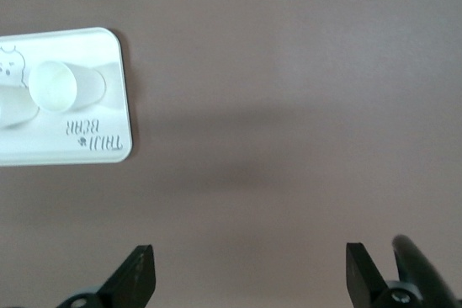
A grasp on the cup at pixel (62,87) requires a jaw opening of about 67 mm.
